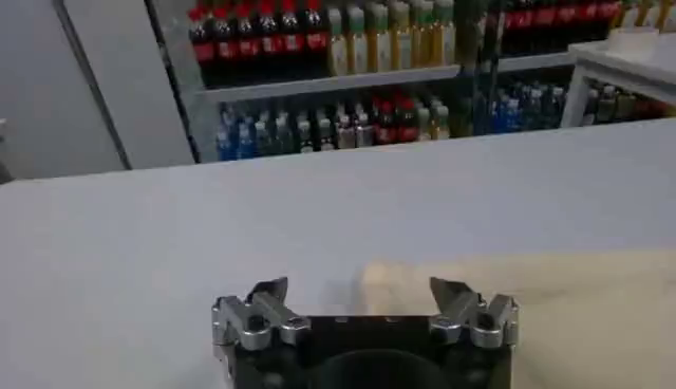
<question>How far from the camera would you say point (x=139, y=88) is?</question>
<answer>170 cm.</answer>
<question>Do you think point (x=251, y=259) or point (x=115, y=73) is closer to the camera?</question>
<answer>Point (x=251, y=259).</answer>
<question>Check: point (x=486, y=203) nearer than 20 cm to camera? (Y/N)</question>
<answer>N.</answer>
